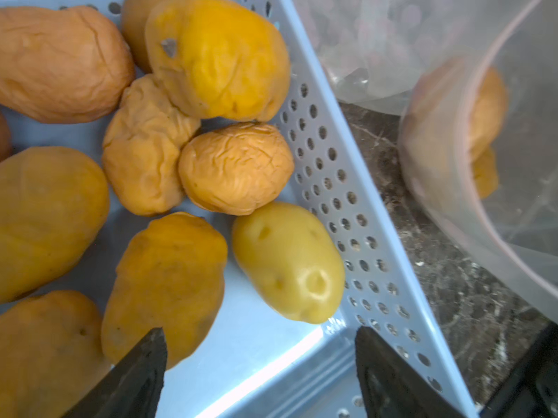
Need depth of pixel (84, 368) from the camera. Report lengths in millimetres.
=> 108 millimetres
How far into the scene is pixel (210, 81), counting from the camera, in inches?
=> 4 inches
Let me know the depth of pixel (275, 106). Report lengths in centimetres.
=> 15 centimetres
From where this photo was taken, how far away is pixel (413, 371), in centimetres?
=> 7 centimetres
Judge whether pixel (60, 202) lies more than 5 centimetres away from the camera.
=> yes
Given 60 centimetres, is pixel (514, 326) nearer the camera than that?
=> yes
